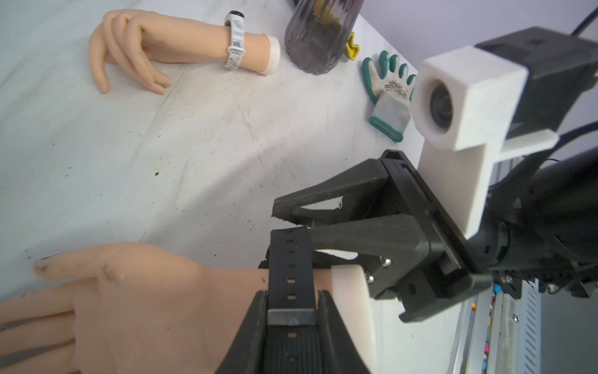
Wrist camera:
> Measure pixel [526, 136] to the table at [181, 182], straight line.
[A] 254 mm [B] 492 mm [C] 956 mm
A
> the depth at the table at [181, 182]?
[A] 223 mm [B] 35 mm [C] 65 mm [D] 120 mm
A
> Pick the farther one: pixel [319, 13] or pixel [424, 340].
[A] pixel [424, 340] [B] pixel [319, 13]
B
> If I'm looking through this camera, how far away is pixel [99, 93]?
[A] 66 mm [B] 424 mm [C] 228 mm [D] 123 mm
C
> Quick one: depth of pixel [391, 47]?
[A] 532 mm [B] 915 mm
A
